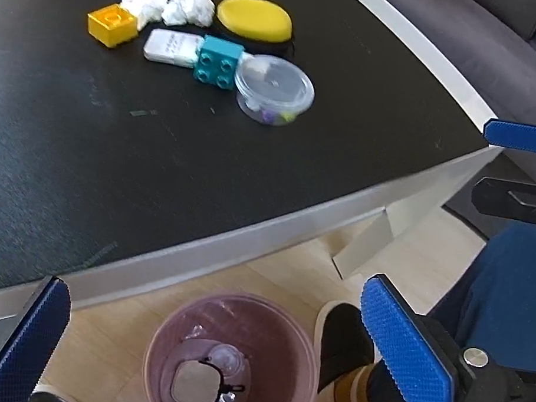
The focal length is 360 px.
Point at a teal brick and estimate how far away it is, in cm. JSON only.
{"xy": [219, 62], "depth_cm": 26.0}
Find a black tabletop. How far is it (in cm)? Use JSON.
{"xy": [5, 166], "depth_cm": 20.3}
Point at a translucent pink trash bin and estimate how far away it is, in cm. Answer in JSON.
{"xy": [229, 372], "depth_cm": 54.8}
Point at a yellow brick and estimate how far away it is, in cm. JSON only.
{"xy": [111, 24], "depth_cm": 27.4}
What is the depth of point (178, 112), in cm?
25.5
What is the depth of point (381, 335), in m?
0.094
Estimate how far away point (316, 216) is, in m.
0.241
